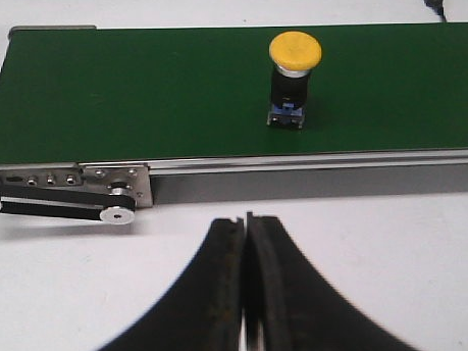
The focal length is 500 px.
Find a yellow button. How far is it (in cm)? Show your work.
Position in the image: (295, 50)
Edges: (269, 51), (321, 51)
Apparent span = 321 - 269 = 52 px
Actual span ≈ 3.6 cm
Depth = focal length * actual span / apparent span = 500 * 3.6 / 52 = 34.6 cm
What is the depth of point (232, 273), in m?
0.091
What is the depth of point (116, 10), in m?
0.586
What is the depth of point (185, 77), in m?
0.440
